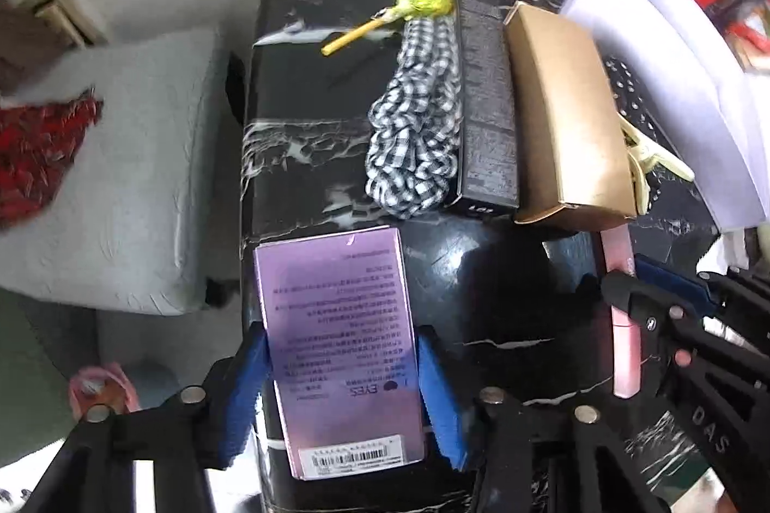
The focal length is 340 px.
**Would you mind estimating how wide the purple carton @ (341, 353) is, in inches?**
~1.9 in

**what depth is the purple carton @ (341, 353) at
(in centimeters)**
~10.7 cm

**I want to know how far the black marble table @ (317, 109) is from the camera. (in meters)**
~0.136 m

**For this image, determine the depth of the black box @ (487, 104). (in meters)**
~0.117 m

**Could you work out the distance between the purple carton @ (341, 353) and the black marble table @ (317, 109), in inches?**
~3.9 in

